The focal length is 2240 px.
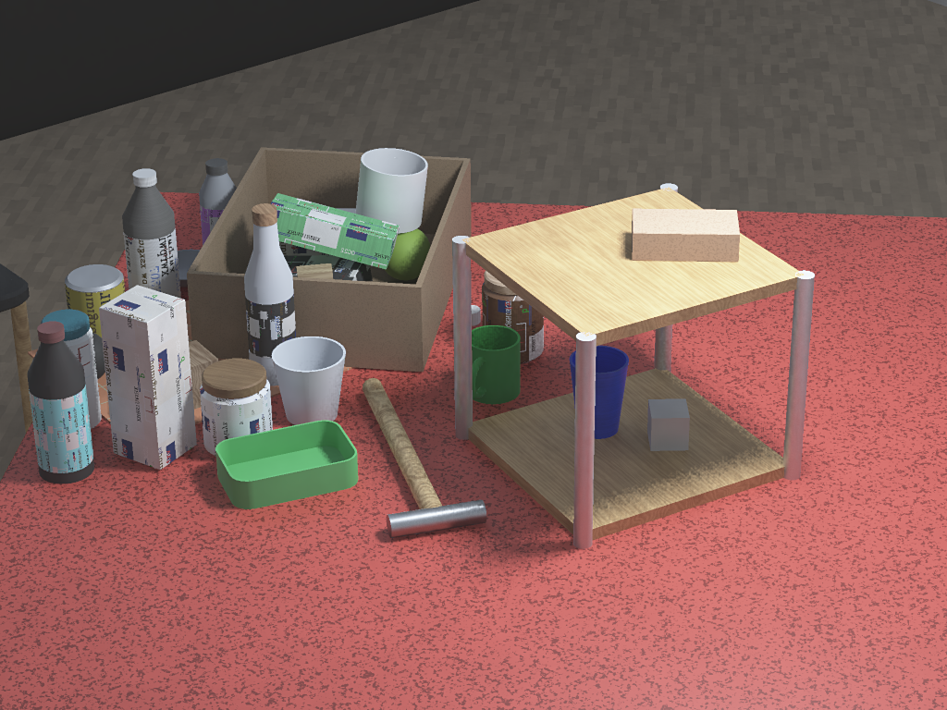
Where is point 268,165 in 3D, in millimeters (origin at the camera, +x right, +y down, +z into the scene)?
(-290, -268, 3167)

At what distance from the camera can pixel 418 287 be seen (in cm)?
277.7

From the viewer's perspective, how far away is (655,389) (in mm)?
2763

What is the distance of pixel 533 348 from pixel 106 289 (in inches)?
21.39

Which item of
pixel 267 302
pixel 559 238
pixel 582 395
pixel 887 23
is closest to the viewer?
pixel 582 395

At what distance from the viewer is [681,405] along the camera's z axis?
2640 millimetres

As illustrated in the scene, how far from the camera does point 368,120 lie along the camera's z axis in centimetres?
568.3

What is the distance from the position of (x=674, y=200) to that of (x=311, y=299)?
0.480 m

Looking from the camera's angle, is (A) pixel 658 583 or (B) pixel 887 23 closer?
(A) pixel 658 583

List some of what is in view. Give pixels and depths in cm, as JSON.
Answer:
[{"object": "box", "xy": [685, 235], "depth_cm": 250.3}, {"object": "jar", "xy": [234, 400], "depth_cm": 261.2}]

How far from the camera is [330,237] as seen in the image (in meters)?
2.904

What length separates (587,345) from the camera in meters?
2.359

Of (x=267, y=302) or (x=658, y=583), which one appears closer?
(x=658, y=583)

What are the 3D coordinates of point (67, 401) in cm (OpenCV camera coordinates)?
(-46.6, 5.4, 256.3)

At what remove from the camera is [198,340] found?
112.68 inches

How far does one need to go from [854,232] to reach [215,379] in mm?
1034

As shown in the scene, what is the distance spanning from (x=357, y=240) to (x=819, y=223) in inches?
28.33

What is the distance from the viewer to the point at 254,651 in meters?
2.322
